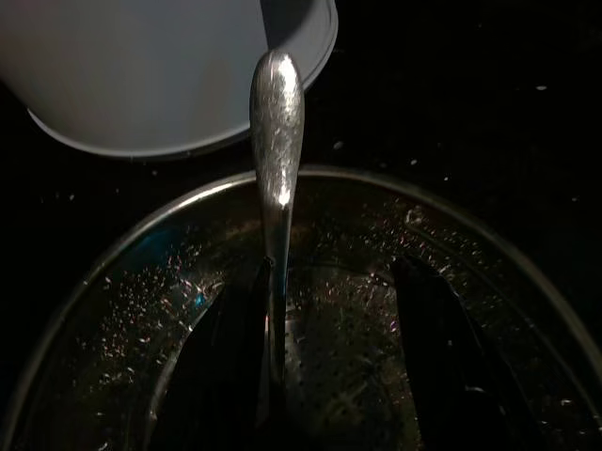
> Along the viewing direction, how far away is the surface at (x=210, y=36)?
(A) 17.7 centimetres
(B) 56.8 centimetres
(C) 31.7 centimetres
(A) 17.7 centimetres
> Taking the surface at (x=562, y=404) as the reference, how far behind it is the surface at (x=107, y=72) in depth?
(A) 11.4 centimetres
(B) 6.9 centimetres
(B) 6.9 centimetres
> Is the surface at (x=245, y=46) farther from the camera than the surface at (x=143, y=335), or is it the other way around?
(A) the surface at (x=143, y=335)
(B) the surface at (x=245, y=46)
(B) the surface at (x=245, y=46)
> The surface at (x=132, y=336) further away than the surface at (x=236, y=109)?
(A) No
(B) Yes
(A) No
> How far is it from the surface at (x=107, y=72) over to the surface at (x=236, y=109)?
(A) 6.5 centimetres
(B) 3.2 centimetres
(C) 1.6 centimetres
(A) 6.5 centimetres
